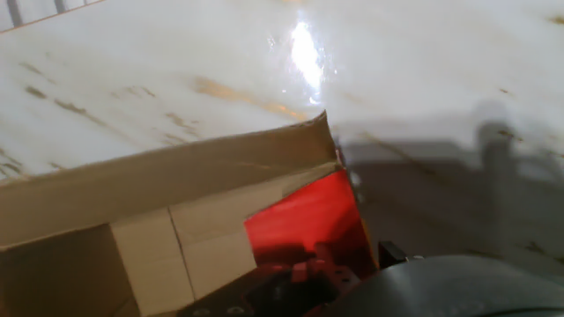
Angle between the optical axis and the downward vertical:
9°
